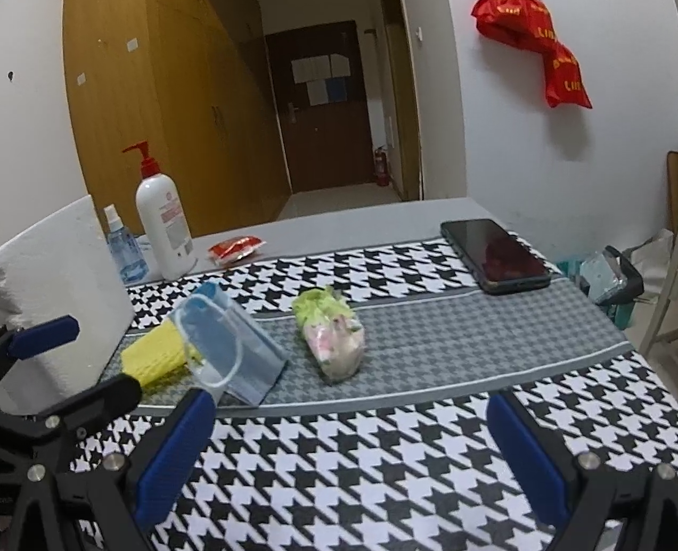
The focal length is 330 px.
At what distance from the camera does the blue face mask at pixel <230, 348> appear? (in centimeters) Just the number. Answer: 18.5
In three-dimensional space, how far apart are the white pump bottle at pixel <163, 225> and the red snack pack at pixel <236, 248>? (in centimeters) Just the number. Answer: 10.8
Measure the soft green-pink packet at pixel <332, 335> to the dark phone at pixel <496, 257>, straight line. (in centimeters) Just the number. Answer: 19.9
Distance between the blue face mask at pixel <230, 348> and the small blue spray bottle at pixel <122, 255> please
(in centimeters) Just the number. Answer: 38.7
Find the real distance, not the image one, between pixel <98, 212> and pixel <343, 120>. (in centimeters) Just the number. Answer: 288.7
